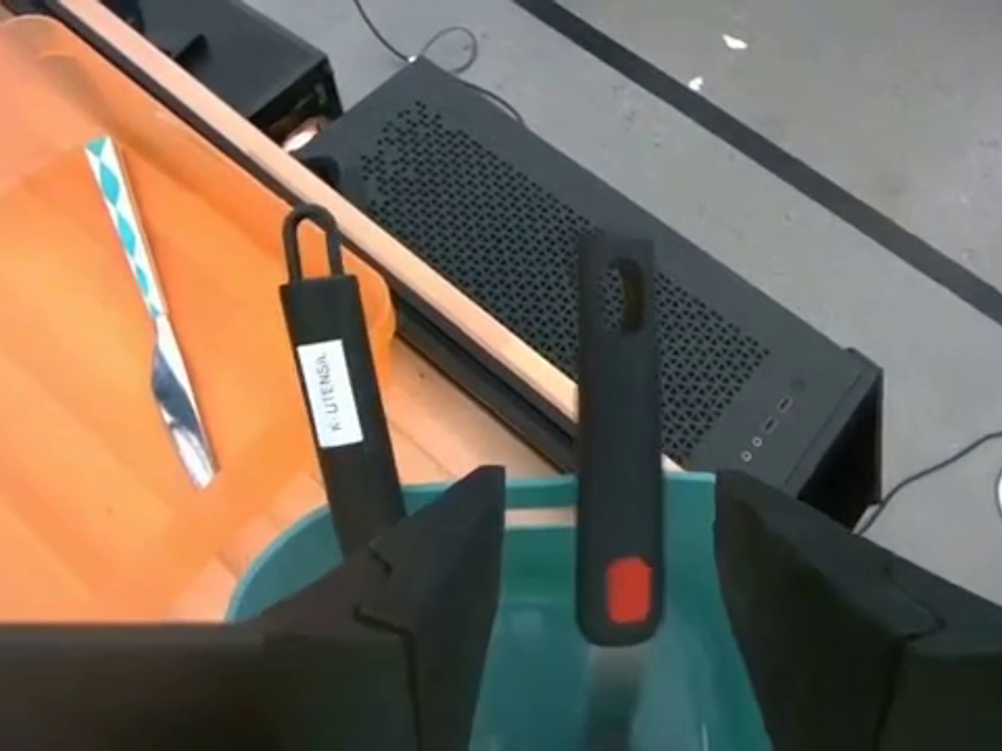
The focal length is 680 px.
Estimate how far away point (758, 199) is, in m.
1.449
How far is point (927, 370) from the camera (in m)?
1.314
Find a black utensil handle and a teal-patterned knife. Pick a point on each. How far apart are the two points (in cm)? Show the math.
Black utensil handle: pixel (322, 301), depth ≈ 17.4 cm
Teal-patterned knife: pixel (174, 395), depth ≈ 32.7 cm
Gap in the image plane ≈ 12.8 cm
Depth gap = 32.7 − 17.4 = 15.3 cm
Total distance = √(gap in the image plane² + depth gap²) = √(12.8² + 15.3²) = 19.9 cm
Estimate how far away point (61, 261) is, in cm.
35.4
